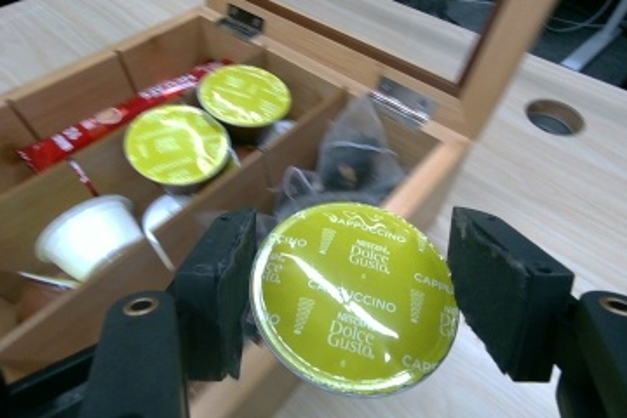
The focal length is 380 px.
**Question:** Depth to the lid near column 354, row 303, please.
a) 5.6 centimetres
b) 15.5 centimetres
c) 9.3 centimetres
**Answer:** c

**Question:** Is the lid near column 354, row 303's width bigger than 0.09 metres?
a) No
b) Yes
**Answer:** a

